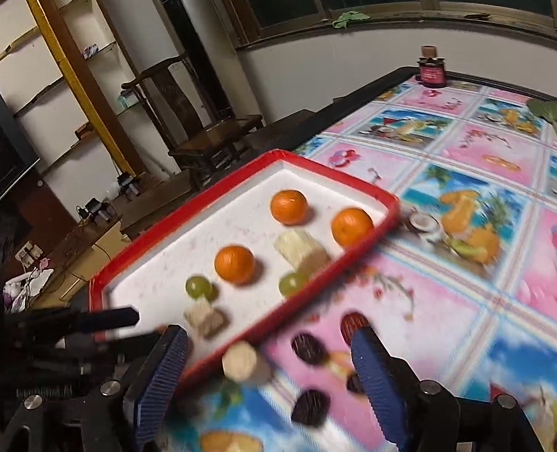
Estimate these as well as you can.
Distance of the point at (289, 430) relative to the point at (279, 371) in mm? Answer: 45 millimetres.
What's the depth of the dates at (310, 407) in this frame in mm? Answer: 149 millimetres.
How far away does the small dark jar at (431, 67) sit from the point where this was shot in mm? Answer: 464 millimetres.
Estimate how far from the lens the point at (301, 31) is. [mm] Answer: 1426 millimetres.
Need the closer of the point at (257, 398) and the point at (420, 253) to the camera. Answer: The point at (257, 398).
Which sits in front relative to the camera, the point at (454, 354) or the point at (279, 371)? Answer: The point at (454, 354).
